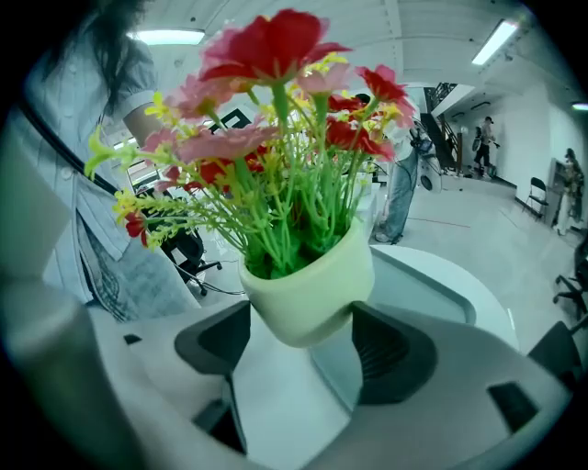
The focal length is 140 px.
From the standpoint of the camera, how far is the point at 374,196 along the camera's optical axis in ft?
4.261

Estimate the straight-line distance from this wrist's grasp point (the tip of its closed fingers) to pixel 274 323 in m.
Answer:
0.028

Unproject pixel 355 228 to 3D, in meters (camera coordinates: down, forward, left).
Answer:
(-0.003, 0.082, -0.035)

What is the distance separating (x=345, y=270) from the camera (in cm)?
7.5

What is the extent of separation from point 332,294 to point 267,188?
6.6cm

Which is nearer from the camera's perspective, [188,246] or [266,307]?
[266,307]

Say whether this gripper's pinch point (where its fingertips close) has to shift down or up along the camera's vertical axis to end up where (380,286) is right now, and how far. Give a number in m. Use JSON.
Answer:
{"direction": "down", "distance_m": 0.049}

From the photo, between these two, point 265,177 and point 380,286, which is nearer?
point 265,177

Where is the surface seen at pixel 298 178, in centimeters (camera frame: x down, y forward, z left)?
(-2.9, 7.0, 0.0)

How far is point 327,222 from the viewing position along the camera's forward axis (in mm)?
82

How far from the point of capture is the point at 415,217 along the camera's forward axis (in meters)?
1.640

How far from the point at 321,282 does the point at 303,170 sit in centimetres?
5.9

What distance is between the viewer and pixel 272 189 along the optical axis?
66 millimetres

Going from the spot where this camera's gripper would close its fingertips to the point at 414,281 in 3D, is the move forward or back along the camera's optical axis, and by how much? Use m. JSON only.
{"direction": "forward", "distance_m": 0.113}

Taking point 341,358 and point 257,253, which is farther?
point 341,358

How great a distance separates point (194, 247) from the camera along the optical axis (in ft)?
3.547

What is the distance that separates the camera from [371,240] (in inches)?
56.06

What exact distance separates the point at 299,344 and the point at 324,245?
0.072 meters

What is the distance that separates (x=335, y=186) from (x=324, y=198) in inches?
0.40

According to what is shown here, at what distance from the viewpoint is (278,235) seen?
79 mm

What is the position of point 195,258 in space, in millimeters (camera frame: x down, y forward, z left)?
(225, 1072, 932)

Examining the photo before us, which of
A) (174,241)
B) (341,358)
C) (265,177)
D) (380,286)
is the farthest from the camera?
(174,241)

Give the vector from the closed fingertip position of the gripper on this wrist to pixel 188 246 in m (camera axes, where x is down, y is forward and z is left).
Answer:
(0.061, 0.926, 0.960)

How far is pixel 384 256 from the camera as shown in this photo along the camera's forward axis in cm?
29.2

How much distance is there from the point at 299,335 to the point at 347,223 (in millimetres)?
80

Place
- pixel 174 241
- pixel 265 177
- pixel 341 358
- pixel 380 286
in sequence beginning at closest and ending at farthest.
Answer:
pixel 265 177
pixel 341 358
pixel 380 286
pixel 174 241

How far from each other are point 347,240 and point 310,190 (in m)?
0.035
